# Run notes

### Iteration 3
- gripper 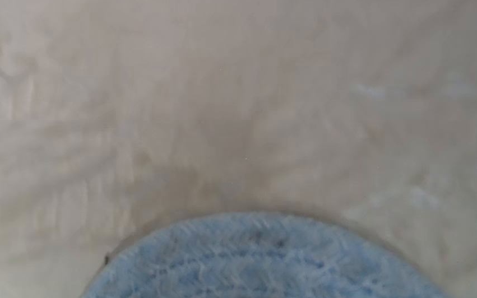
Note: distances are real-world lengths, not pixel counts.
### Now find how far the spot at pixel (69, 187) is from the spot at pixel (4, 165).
2.1 cm

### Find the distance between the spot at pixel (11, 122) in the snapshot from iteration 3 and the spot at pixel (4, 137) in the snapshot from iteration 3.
0.5 cm


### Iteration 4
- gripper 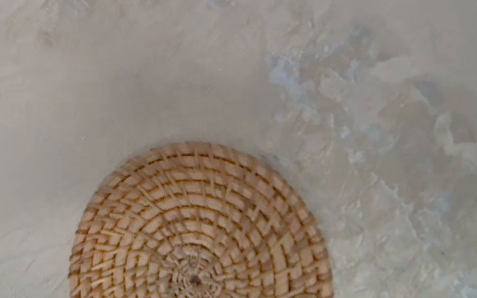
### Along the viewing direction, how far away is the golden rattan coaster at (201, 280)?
15.9 cm


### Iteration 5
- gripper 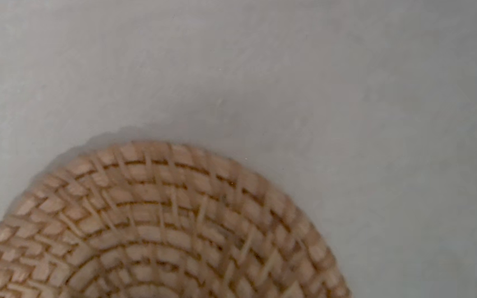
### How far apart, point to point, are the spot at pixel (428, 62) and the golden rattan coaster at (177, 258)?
7.9 cm

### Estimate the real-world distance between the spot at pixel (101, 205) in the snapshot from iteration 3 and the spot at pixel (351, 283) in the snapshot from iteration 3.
6.3 cm

